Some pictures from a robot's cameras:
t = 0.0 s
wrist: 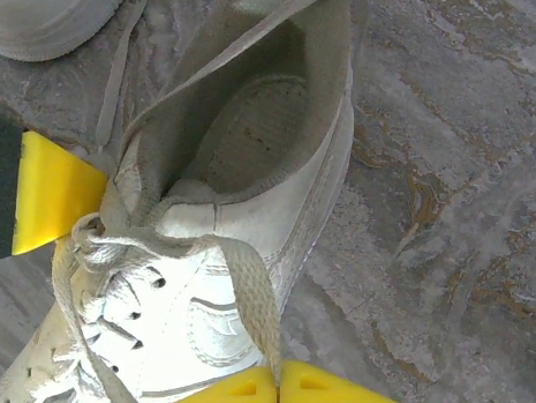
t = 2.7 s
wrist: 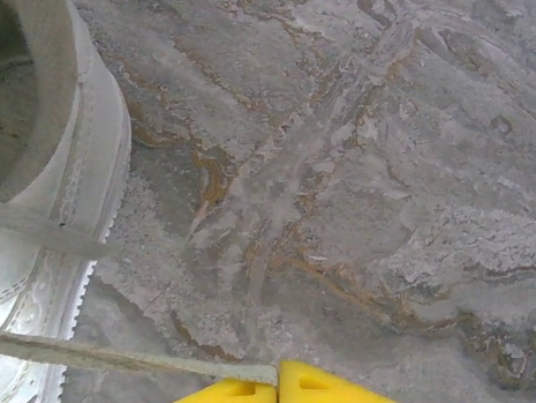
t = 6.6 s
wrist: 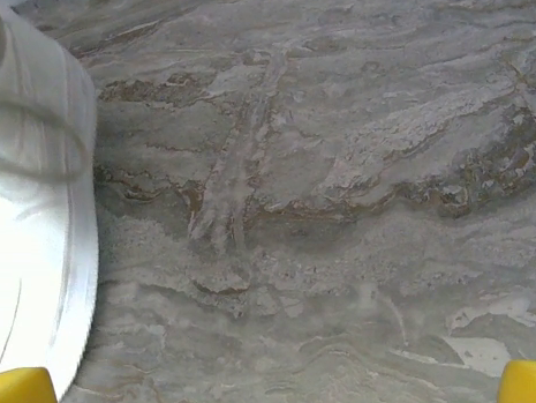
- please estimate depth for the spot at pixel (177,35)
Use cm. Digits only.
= 46.2
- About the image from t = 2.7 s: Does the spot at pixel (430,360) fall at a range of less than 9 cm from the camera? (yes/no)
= No.
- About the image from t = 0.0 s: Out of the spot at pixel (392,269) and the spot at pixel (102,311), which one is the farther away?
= spot at pixel (392,269)
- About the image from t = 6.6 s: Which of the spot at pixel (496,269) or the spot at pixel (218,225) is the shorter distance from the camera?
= spot at pixel (496,269)
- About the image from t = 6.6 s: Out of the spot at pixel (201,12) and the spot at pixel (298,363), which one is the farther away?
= spot at pixel (201,12)
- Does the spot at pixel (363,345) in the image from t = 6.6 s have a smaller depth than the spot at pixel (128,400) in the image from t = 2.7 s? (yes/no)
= No.
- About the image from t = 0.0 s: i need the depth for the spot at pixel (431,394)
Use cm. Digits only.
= 21.0
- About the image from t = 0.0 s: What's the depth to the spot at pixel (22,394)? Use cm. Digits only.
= 14.8
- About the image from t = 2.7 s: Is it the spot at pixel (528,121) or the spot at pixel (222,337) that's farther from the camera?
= spot at pixel (528,121)
